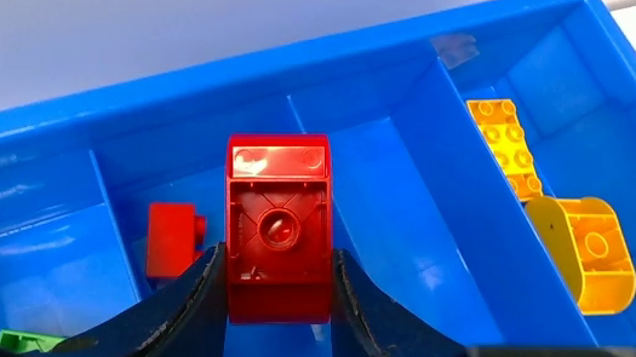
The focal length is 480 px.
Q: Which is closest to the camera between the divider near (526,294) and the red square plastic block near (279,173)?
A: the red square plastic block
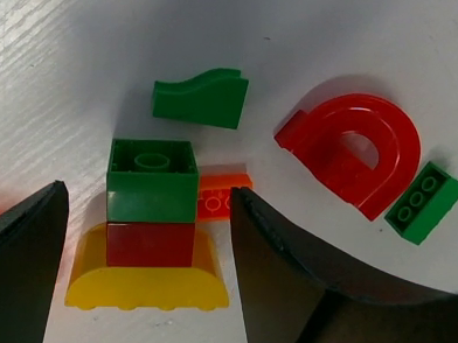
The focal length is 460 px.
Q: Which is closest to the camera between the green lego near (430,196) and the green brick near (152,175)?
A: the green brick
